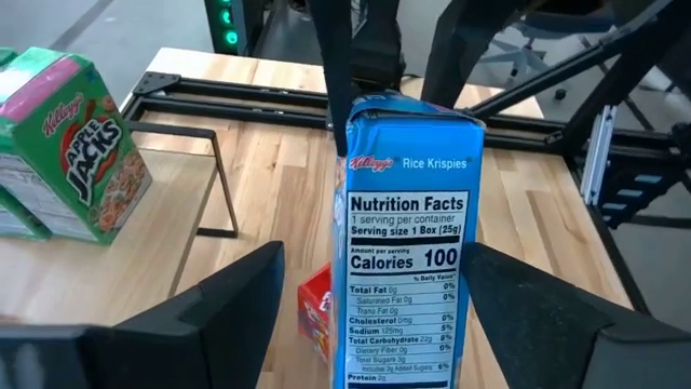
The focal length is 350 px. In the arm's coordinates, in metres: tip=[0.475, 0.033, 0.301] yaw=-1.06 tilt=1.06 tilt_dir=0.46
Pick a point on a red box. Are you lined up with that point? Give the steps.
Red box: at (315, 287)
Where the gripper would land if lowered straight down: (379, 258)
Offset right in the image ≈ -0.022 m
Offset up in the image ≈ 0.077 m (measured parallel to the ground, though from here the point appears below the landing spot)
Image right, in the arm's axes = (cos(yaw), sin(yaw)) = (cos(-1.06), sin(-1.06)) = (0.489, -0.872)
Image up, in the arm's axes = (-sin(yaw), cos(yaw)) = (0.872, 0.489)
Move = offset right * image right + offset up * image up = -0.022 * (0.489, -0.872) + 0.077 * (0.872, 0.489) = (0.056, 0.057) m
New position = tip + move = (0.475, 0.033) + (0.056, 0.057) = (0.531, 0.090) m
Length of the move = sqrt(0.056^2 + 0.057^2) = 0.080 m
Lined up (within 0.02 m)? 0.080 >= 0.02, so no
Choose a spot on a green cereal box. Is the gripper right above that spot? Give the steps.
Green cereal box: at (76, 174)
Where the gripper would land if lowered straight down: (379, 258)
Offset right in the image ≈ -0.181 m
Offset up in the image ≈ 0.102 m
Image right, in the arm's axes = (cos(yaw), sin(yaw)) = (cos(-1.06), sin(-1.06)) = (0.489, -0.872)
Image up, in the arm's axes = (-sin(yaw), cos(yaw)) = (0.872, 0.489)
Move = offset right * image right + offset up * image up = -0.181 * (0.489, -0.872) + 0.102 * (0.872, 0.489) = (0.000, 0.208) m
New position = tip + move = (0.475, 0.033) + (0.000, 0.208) = (0.475, 0.241) m
Length of the move = sqrt(0.000^2 + 0.208^2) = 0.208 m
Lined up (within 0.02 m)? 0.208 >= 0.02, so no
